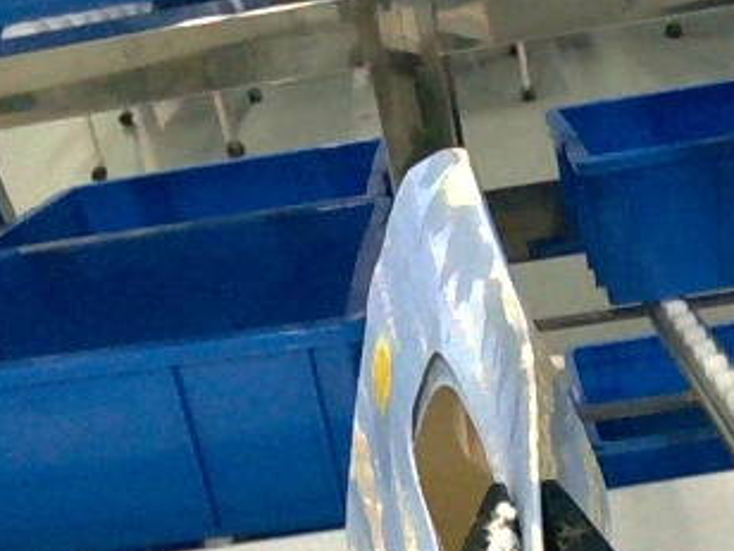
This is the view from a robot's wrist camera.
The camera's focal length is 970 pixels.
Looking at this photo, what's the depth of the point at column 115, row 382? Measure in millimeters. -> Roughly 692 mm.
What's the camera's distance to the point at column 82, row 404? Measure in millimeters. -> Roughly 702 mm.
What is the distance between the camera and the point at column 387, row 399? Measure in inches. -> Roughly 6.6 in.
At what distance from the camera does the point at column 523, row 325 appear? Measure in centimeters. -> Roughly 10.9 cm.
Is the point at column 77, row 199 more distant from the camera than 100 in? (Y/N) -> N.
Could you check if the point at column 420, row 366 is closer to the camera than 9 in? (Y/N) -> Y.
